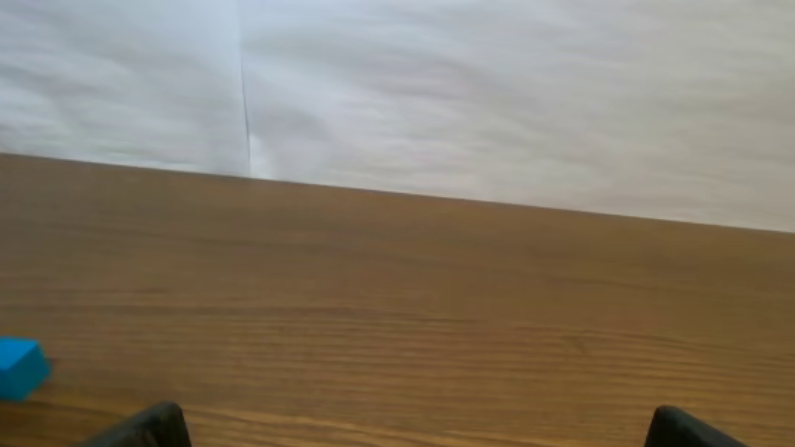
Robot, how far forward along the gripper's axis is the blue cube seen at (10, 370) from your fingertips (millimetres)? 149 millimetres or so.
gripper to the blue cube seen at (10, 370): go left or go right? My answer: left.
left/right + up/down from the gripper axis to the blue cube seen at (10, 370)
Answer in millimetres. The gripper should go 251 millimetres left and 119 millimetres down.
